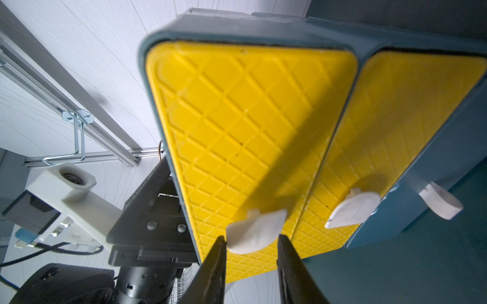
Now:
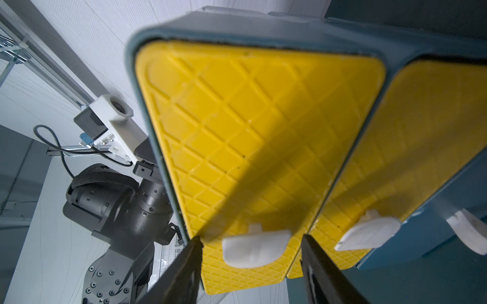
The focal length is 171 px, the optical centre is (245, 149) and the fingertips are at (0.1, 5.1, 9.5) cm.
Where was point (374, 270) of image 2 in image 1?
[360, 248]
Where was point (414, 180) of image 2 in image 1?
[389, 157]
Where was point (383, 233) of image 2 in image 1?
[366, 207]
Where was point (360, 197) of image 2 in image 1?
[345, 177]
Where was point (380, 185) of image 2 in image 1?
[361, 164]
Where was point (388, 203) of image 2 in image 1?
[369, 180]
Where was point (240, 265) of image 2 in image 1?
[243, 251]
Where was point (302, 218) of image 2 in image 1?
[295, 200]
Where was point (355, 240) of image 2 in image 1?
[342, 216]
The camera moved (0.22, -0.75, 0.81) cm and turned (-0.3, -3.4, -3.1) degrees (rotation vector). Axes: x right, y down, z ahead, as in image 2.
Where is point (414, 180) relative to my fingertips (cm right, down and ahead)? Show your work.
Same point in image 1: (389, 157)
Lens distortion: small, but non-square pixels can throw off triangulation
Depth ≈ 8.9 cm
Right of the camera = (x - centre x) · depth / focal length = (414 - 245) · 8.9 / 171 = 8.8 cm
Down from the camera = (y - centre y) · depth / focal length = (180 - 149) · 8.9 / 171 = 1.6 cm
Offset = (right, down, depth) - fingertips = (8.8, 1.6, 8.9) - (0.1, 5.1, 9.5) = (8.7, -3.5, -0.6) cm
Between the fingers? no
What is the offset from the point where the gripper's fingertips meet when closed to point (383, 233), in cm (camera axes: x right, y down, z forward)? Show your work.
Same point in image 1: (366, 207)
Lens distortion: small
Without the rotation = (366, 207) rotated by (0.3, 3.4, 3.1) degrees = (378, 216)
Parallax in y = 216 - 233 = -17 px
Pixels from centre = 216 - 149 = 67 px
Depth = (focal length · move down - pixels from centre · move ahead) / parallax = (171 · (-0.75) - 67 · 0.81) / (-17) = (-128.25 - 54.27) / (-17) = -182.52 / (-17) = 10.7 cm
Right of the camera ≈ 8.6 cm
Down from the camera ≈ 4.9 cm
Offset = (right, down, depth) - fingertips = (8.6, 4.9, 10.7) - (0.1, 5.1, 9.5) = (8.5, -0.2, 1.2) cm
Between the fingers? no
